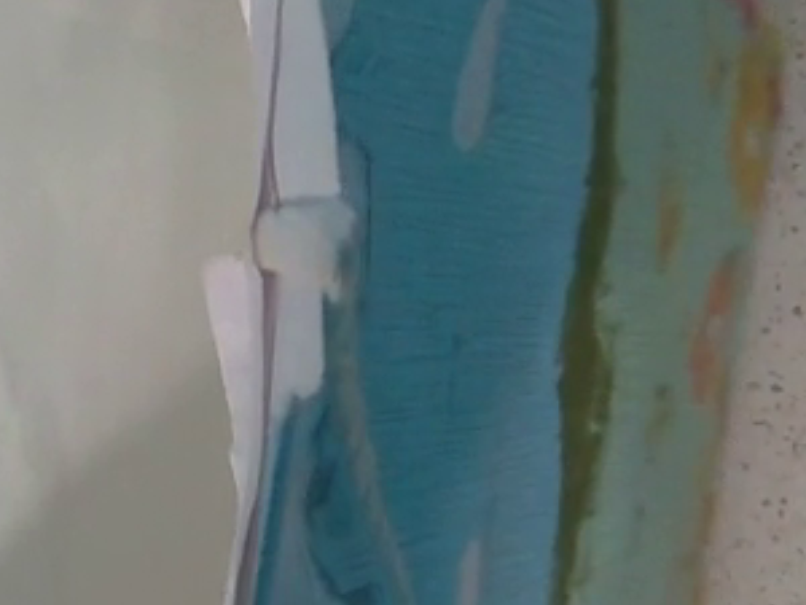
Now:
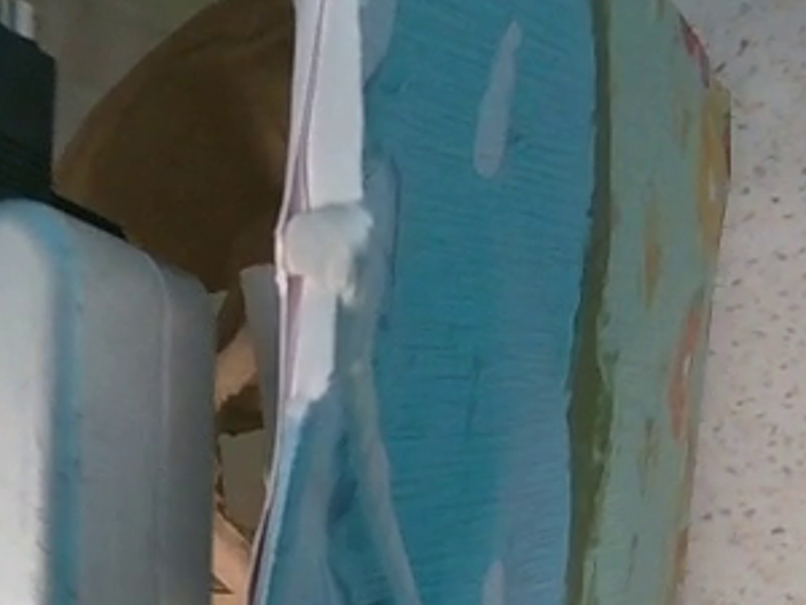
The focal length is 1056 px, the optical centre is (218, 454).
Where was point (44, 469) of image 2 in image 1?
moved
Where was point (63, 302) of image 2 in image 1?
moved
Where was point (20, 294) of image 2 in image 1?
moved
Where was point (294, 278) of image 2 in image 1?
moved
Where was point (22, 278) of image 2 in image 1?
moved
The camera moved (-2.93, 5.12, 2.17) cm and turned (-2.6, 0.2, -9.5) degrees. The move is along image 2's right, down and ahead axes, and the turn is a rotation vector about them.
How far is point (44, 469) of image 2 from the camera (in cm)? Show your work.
In image 1: it moved, so can't triangulate
Depth by eye: about 7.6 cm
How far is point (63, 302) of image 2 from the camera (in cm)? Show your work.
In image 1: it moved, so can't triangulate
Depth by eye: about 7.7 cm
